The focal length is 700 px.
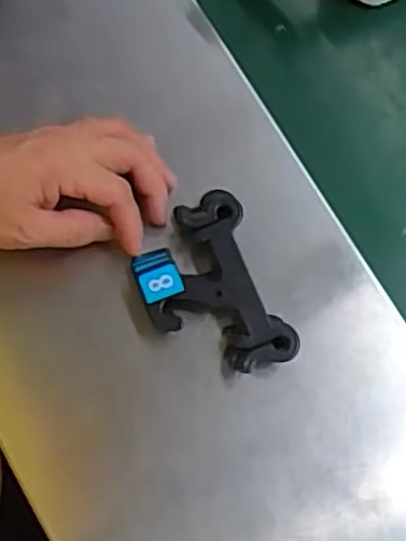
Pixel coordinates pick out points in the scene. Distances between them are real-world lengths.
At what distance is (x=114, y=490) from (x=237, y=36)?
316mm

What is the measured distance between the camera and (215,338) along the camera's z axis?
1.378ft

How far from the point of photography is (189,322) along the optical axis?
0.420 meters

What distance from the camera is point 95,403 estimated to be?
41.6 centimetres

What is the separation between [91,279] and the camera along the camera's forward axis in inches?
16.93

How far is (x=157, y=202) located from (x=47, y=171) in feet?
0.228

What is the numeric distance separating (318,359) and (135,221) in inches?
5.34

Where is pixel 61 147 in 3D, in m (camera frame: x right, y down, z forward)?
(-0.076, -0.067, 0.389)

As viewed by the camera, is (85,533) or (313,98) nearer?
(85,533)

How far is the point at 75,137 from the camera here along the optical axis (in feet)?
1.305

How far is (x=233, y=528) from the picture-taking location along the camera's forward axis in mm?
390

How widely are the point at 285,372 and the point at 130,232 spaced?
0.405 ft

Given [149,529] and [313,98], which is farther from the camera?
[313,98]

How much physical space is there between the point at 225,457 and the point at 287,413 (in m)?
0.044

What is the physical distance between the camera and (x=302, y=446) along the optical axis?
1.320 ft

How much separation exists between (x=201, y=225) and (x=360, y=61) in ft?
0.583

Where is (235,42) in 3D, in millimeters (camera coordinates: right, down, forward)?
(23, -159, 496)

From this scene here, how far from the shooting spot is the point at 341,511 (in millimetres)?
390

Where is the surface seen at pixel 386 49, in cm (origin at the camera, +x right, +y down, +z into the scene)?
(12.7, -15.3, 48.4)

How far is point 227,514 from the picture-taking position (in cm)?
39.3

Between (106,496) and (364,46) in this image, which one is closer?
(106,496)
